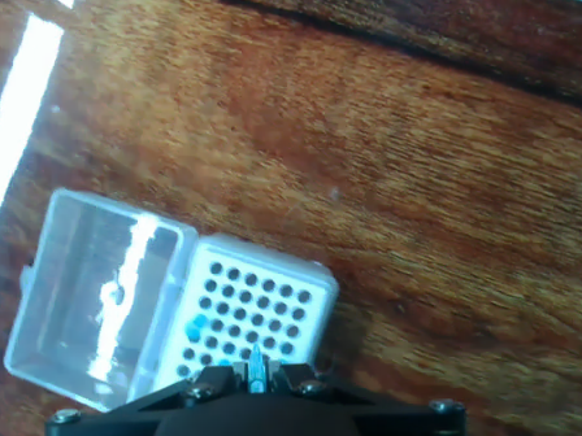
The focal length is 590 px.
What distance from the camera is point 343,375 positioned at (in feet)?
1.29

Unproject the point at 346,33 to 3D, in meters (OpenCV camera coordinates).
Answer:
(0.035, -0.118, 0.375)

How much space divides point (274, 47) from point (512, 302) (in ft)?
0.74

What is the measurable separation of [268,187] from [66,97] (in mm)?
147

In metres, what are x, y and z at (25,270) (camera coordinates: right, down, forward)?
(-0.182, 0.036, 0.396)

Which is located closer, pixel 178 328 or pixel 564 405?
pixel 178 328

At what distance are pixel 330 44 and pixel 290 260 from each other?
140 mm

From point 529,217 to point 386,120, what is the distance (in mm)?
110

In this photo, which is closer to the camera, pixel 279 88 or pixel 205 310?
pixel 205 310

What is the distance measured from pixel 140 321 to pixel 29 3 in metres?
0.22

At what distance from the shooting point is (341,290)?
0.39 m

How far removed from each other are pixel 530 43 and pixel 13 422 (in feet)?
1.40

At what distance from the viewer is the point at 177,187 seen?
0.39m

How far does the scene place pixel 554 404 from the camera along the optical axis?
0.39 m

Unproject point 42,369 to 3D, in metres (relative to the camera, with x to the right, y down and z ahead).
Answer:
(-0.171, 0.104, 0.398)

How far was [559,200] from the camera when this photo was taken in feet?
1.25

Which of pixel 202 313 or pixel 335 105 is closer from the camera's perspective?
pixel 202 313

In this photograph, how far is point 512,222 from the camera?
1.252 ft

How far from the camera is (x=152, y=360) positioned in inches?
14.87

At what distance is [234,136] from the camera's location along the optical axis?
15.09 inches

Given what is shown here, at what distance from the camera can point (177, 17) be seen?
378 millimetres
